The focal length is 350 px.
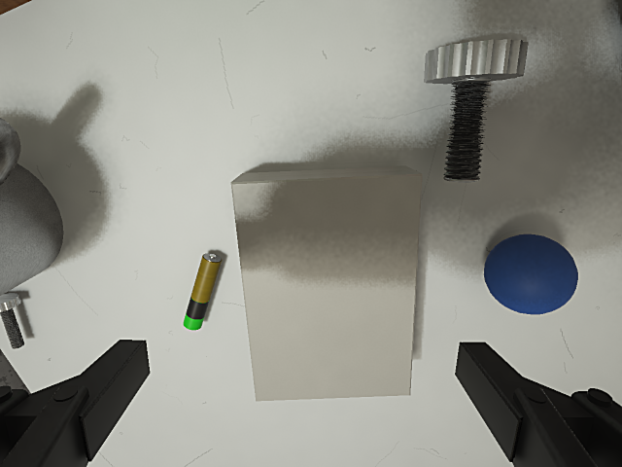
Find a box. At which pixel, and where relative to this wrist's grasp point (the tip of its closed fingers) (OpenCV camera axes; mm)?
(329,279), offset (11, -16, 57)

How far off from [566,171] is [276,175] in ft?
0.485

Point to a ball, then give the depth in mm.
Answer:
(531, 274), 158 mm

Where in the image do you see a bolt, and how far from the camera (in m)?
(471, 93), 0.144 m

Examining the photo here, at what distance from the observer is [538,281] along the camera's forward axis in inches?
6.15

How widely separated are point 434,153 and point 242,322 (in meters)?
0.141

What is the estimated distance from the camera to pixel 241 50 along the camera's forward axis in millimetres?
161

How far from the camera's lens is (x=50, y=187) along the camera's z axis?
7.10 inches

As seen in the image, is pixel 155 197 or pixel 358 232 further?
pixel 155 197

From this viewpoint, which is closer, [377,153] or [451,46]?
[451,46]

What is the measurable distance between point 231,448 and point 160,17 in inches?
9.97

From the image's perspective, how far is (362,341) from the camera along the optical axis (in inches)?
6.92

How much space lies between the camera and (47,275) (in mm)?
196

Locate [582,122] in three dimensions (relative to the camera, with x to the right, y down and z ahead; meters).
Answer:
(0.133, -0.055, 0.172)

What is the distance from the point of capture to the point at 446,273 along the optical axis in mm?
197

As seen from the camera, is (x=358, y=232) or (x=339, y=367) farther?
(x=339, y=367)

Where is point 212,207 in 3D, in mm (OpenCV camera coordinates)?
(-52, -14, 184)

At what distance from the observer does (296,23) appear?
15.8cm

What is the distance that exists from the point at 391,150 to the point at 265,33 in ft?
0.262

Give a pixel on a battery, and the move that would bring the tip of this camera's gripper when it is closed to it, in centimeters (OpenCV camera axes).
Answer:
[202, 291], offset (-5.6, -0.7, 8.0)

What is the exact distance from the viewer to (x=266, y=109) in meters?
0.169
